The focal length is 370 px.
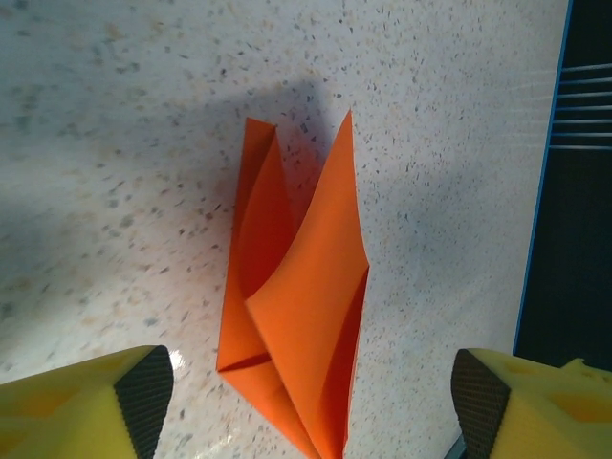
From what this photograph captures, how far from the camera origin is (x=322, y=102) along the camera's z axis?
168 millimetres

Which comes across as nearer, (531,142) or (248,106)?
(248,106)

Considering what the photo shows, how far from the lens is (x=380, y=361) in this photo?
0.253m

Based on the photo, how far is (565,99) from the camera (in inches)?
21.81

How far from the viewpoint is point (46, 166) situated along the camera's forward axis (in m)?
0.095

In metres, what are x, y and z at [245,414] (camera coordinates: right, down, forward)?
(-0.027, 0.083, 0.165)

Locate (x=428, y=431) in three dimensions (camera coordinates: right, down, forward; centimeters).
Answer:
(11.8, 19.5, 35.4)

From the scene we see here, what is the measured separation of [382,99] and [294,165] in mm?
76

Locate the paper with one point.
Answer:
(304, 306)

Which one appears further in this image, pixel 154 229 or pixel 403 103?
pixel 403 103

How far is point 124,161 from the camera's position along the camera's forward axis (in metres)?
0.109

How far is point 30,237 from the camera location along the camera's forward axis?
0.313 feet

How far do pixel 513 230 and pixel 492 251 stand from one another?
0.078 m

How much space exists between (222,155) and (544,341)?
68.6 cm

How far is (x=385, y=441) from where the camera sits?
28.3cm

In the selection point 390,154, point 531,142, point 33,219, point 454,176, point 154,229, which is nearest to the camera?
point 33,219

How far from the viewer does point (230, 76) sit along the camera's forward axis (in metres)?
0.131
